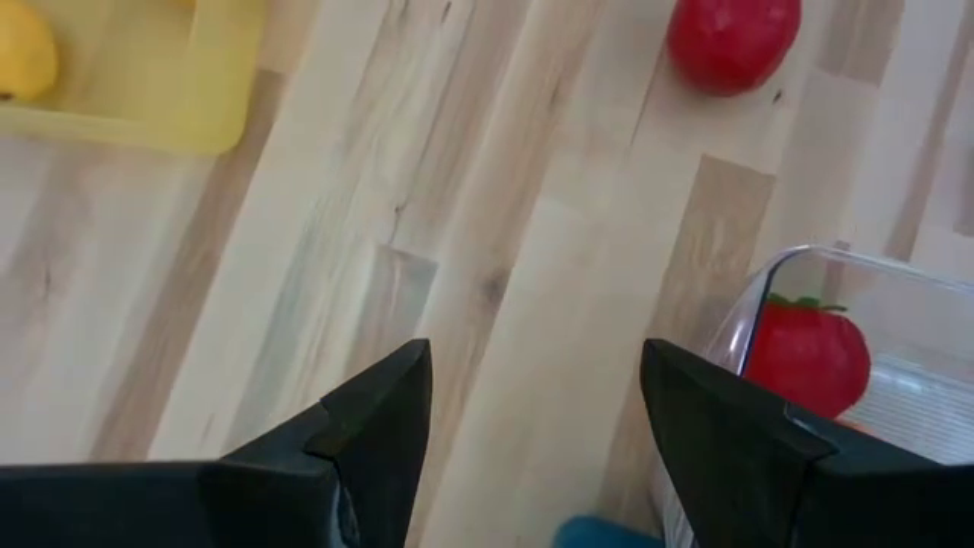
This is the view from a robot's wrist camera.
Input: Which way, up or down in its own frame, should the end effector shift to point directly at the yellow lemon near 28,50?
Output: up
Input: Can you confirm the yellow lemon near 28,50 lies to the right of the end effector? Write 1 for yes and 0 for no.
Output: 0
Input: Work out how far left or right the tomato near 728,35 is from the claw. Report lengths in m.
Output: 0.109 m to the right
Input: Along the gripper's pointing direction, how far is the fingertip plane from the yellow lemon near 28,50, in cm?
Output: roughly 22.7 cm
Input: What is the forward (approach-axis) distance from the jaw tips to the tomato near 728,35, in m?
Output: roughly 0.180 m
